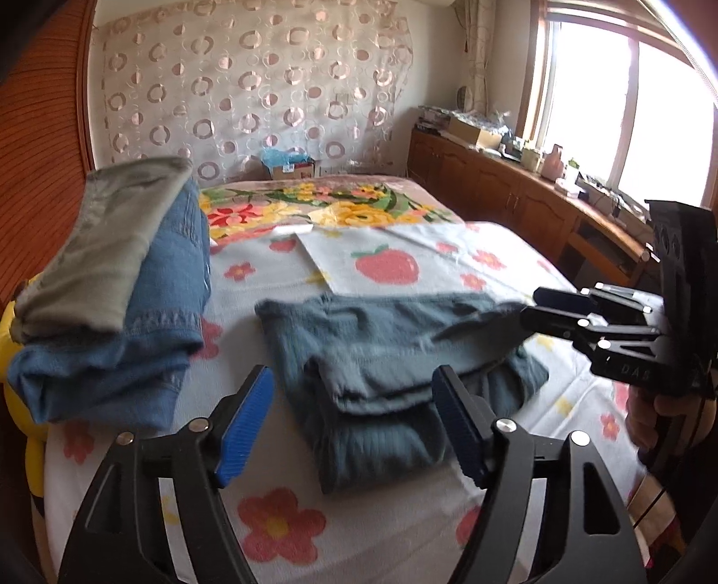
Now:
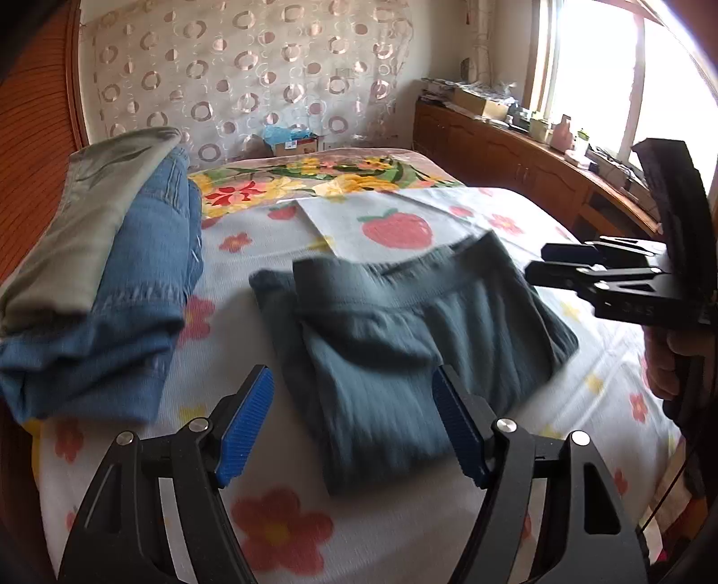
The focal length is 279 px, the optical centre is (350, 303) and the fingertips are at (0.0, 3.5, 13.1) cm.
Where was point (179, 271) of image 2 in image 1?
[198, 300]
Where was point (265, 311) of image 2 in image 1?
[269, 337]
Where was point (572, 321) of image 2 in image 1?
[545, 351]
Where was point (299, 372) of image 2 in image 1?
[300, 387]
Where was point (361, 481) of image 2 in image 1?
[351, 484]
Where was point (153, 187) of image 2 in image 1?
[172, 219]
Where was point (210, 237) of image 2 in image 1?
[216, 264]
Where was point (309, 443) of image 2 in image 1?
[306, 449]
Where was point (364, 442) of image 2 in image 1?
[356, 449]
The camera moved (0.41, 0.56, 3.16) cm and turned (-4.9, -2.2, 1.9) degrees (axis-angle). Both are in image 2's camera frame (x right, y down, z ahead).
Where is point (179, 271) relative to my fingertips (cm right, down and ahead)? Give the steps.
In image 1: (198, 300)
Lens distortion: too large to triangulate
Estimated depth ~ 14.2 cm
Right of the camera ~ -10.1 cm
Down from the camera ~ -1.9 cm
From the fingertips = (right, down, depth) - fingertips = (-10.1, -1.9, 14.2) - (0.0, 3.5, 13.1) = (-10.1, -5.4, 1.1) cm
If I closed now, would that point be between the fingertips? no
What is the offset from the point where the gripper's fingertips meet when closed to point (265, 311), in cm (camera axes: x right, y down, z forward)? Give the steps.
In image 1: (269, 337)
Lens distortion: too large to triangulate
Estimated depth ~ 19.8 cm
Right of the camera ~ -6.2 cm
Down from the camera ~ 0.6 cm
From the fingertips = (right, down, depth) - fingertips = (-6.2, 0.6, 19.8) - (0.0, 3.5, 13.1) = (-6.2, -2.9, 6.7) cm
If I closed now, would that point be between the fingertips? no
